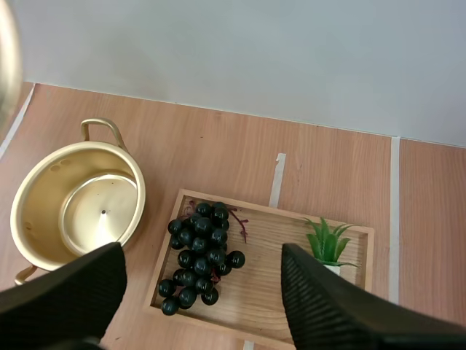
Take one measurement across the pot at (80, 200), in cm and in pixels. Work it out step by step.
Physical span ≈ 16.5 cm
Edges: (10, 218), (139, 169)
Span in the image = sqrt((139 - 10)^2 + (218 - 169)^2) = 138 px
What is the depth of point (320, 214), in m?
0.392
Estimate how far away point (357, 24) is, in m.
0.272
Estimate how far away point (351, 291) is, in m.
0.074
